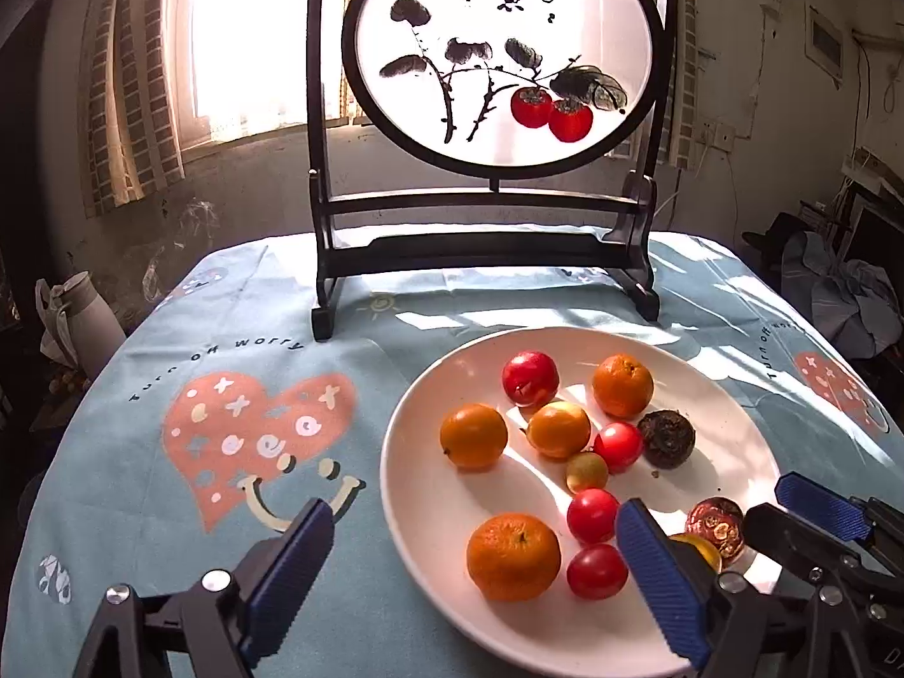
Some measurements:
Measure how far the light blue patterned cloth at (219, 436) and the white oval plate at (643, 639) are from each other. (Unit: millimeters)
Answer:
292 mm
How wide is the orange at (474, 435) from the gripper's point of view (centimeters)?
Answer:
4.0 cm
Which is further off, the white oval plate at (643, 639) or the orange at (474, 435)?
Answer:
the orange
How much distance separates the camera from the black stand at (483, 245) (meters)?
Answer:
0.392 m
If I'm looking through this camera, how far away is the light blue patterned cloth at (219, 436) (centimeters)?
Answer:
23.4 cm
